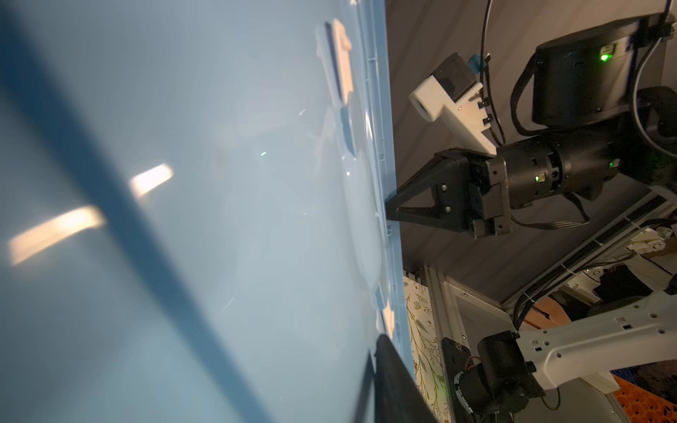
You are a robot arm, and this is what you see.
the camera and pixel 309,371 less than 0.05 metres apart?
=> No
Tell me how far into the scene pixel 403,374 sits, measured from the camera. Round it.
=> Somewhere near 0.07 metres.
quick check: pixel 579,399 or pixel 510,382 closer to cam?
=> The closer one is pixel 510,382.
How long would a straight line from pixel 309,371 to pixel 605,342 be? Round it.
=> Roughly 0.45 metres in a straight line.
Given pixel 569,173 and pixel 453,296, return the one farther from the camera.
=> Pixel 453,296, it's more distant.
What is the distance between pixel 510,382 and pixel 453,296, measured point to point? Round it.
=> My estimate is 0.30 metres.
Estimate the real-world distance between pixel 569,173 and pixel 579,399. Round it.
=> Straight line: 0.71 metres.
Report the depth value at pixel 605,342. Round it.
=> The depth is 0.32 metres.
